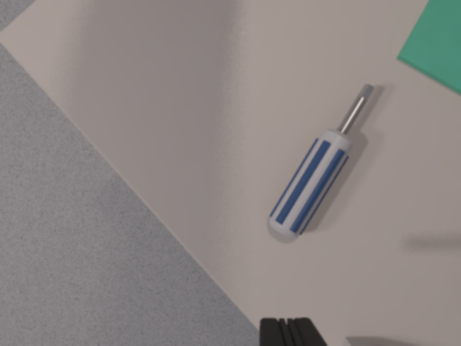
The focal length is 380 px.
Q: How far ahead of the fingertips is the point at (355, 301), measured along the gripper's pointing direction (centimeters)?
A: Around 11.9 centimeters forward.
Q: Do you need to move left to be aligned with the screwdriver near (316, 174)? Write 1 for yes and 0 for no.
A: 0
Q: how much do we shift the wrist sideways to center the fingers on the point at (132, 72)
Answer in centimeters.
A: 8.7 centimeters left or so.
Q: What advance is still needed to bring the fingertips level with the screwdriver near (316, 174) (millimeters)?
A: 99 millimeters in the pointing direction.
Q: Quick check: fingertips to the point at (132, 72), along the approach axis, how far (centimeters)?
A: About 12.4 centimeters, forward only.
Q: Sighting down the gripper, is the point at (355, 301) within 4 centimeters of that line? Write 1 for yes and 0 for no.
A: 0
